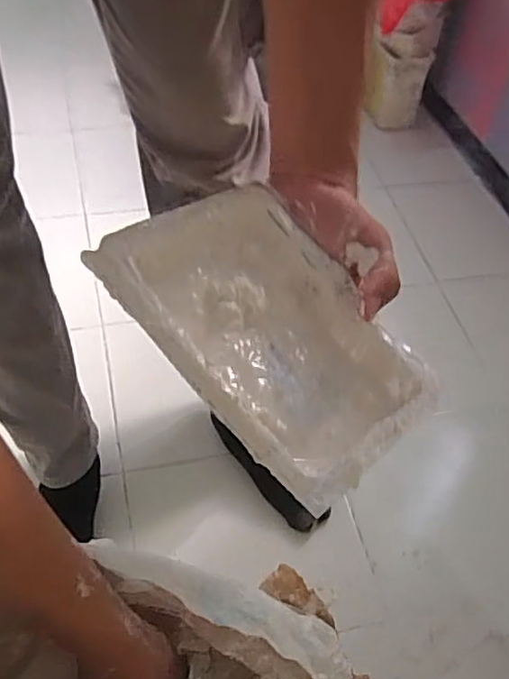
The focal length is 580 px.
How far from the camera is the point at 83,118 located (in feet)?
5.585

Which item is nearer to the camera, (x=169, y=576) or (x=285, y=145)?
(x=169, y=576)

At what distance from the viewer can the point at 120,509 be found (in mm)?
827

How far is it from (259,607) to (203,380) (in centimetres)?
17.3

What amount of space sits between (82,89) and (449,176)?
0.917 m

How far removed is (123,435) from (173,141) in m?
0.465

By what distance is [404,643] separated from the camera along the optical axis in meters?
0.667

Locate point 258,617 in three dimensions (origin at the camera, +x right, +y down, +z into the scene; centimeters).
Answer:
(0.2, 19.4, 37.2)

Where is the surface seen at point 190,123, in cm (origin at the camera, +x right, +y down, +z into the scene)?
(-4.9, -16.6, 59.7)

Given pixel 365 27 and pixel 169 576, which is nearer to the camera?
pixel 169 576

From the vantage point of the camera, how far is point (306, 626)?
381 millimetres

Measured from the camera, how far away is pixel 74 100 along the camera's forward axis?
1.693 metres

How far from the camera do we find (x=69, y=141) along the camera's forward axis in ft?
5.470

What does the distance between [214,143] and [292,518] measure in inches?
17.73

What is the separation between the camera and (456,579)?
0.752 m

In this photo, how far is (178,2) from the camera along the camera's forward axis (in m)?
0.552

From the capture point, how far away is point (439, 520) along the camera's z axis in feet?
2.715

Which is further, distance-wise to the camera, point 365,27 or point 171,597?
point 365,27

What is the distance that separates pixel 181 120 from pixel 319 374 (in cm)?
30.8

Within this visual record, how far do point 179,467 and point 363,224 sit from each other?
58.8 cm

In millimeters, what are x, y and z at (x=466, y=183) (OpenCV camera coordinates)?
(534, -345, 1589)
